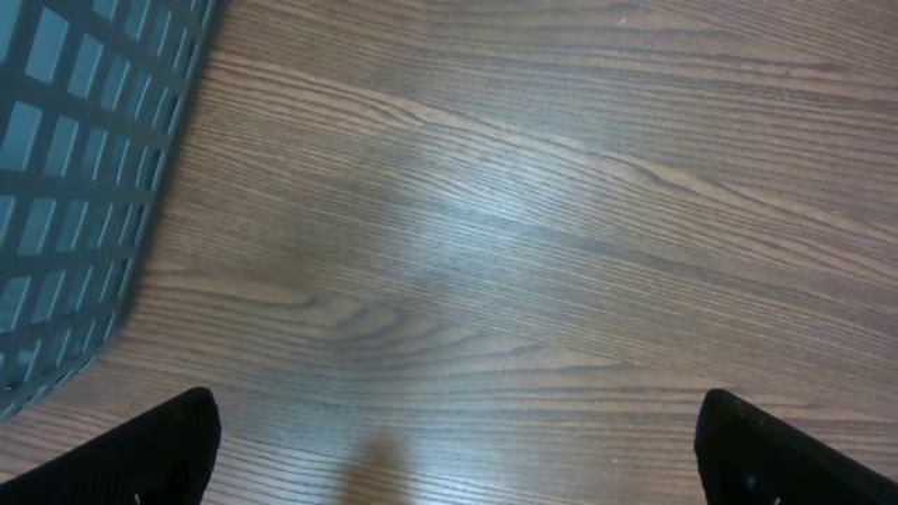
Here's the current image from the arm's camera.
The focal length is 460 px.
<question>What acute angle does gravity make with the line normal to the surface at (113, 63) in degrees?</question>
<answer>83</answer>
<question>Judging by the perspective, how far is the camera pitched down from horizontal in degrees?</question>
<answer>84</answer>
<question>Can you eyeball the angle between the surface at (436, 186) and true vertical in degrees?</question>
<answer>90</answer>
